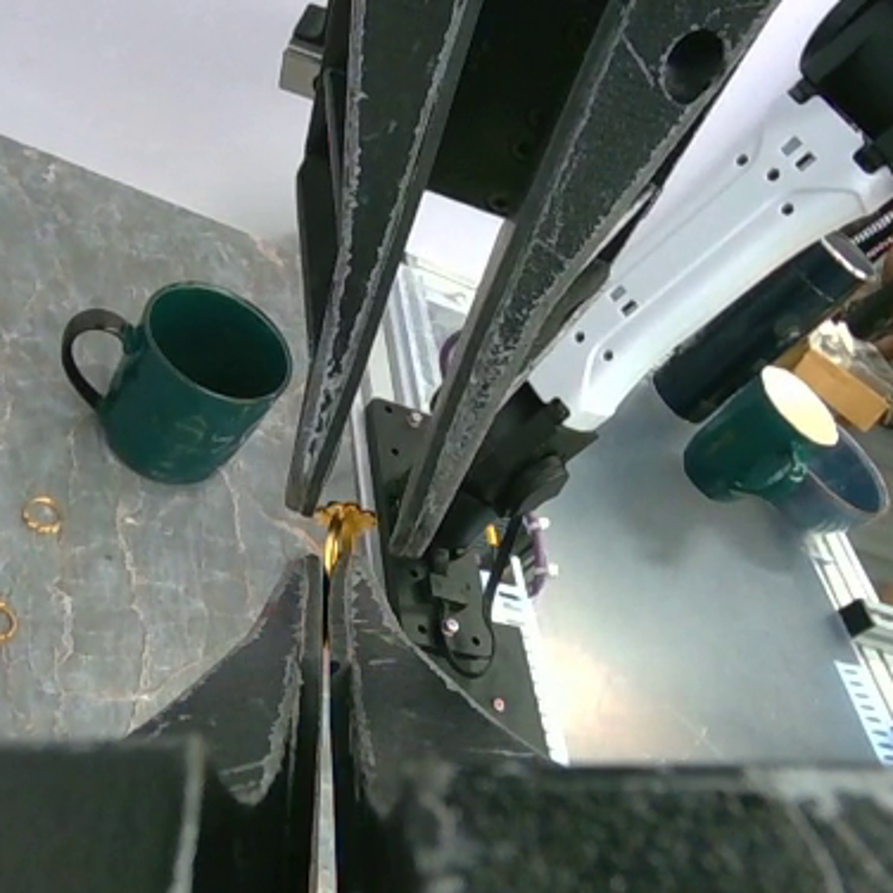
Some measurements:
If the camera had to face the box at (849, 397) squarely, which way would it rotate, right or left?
Right

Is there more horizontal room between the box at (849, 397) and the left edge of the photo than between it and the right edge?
Yes

